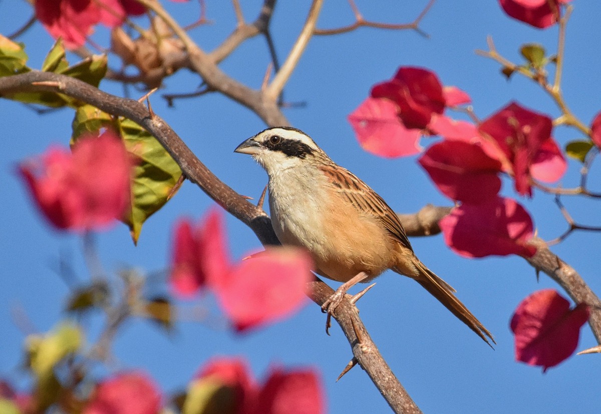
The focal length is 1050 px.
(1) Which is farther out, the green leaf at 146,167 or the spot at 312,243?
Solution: The spot at 312,243 is further.
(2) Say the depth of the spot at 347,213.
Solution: Roughly 60.5 cm.
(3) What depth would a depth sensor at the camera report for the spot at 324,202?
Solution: Maybe 59.7 cm.
